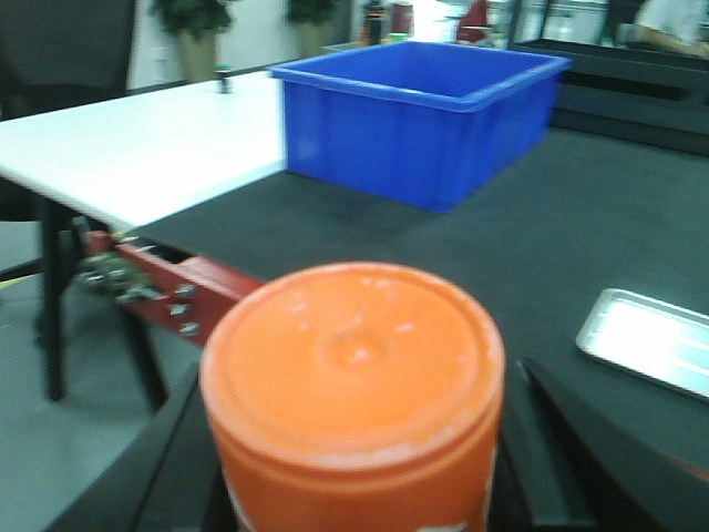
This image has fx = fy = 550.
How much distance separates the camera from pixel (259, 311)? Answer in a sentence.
From the lens, pixel (259, 311) is about 8.9 cm away.

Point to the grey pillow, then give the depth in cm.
I don't see a grey pillow.

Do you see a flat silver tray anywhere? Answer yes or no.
yes

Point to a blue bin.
(415, 116)

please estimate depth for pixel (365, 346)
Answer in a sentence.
Along the camera's viewing axis, pixel (365, 346) is 8.2 cm out.

